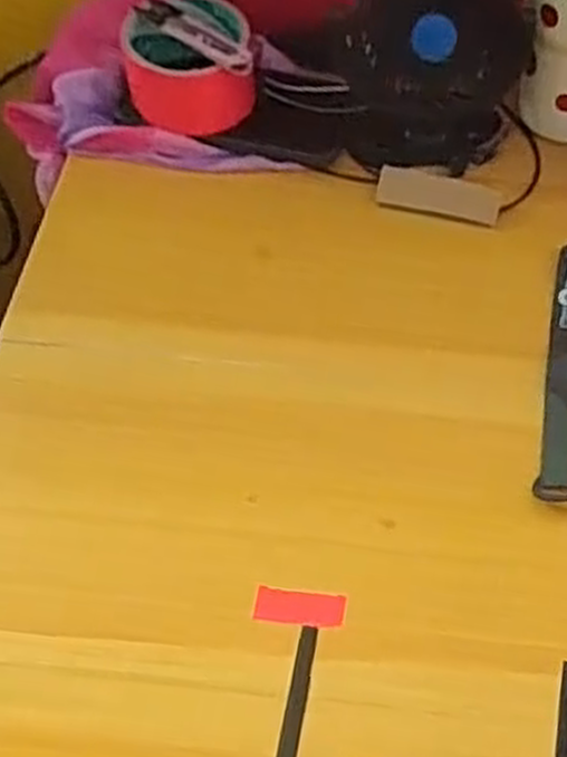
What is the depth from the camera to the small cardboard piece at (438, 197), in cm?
62.0
